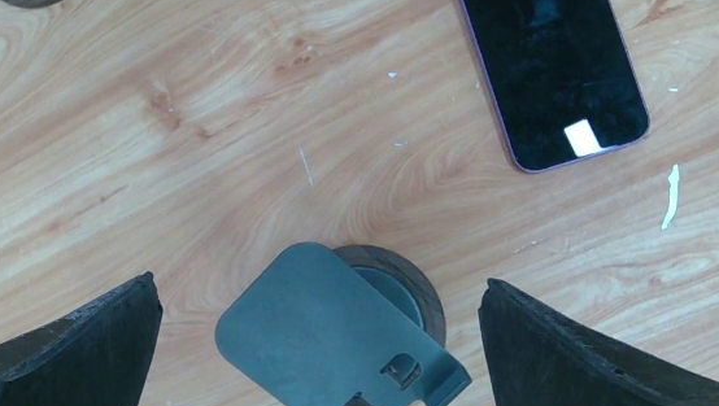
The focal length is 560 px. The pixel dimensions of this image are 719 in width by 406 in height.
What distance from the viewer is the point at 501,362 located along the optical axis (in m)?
0.132

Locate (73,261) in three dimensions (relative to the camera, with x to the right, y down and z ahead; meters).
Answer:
(-0.179, 0.037, 0.338)

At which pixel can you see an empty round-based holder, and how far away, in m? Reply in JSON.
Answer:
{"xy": [335, 353], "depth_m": 0.245}

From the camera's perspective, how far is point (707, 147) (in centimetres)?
30.1

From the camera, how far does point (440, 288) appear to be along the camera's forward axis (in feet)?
1.021

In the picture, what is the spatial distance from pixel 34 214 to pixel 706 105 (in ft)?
1.290

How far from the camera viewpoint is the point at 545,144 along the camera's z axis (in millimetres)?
303

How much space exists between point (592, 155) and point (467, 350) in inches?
4.84

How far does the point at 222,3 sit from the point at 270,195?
121mm

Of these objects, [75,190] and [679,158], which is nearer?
[679,158]

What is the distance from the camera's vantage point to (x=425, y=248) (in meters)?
0.314

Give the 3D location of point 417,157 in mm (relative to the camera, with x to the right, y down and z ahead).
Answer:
(32, -25, 318)

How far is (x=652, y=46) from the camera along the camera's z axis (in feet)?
1.008

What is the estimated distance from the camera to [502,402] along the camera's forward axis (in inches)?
5.21

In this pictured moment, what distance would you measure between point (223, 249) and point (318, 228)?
58 millimetres

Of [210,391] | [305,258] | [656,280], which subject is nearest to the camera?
[305,258]

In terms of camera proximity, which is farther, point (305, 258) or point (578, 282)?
point (578, 282)

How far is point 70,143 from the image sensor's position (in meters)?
0.343
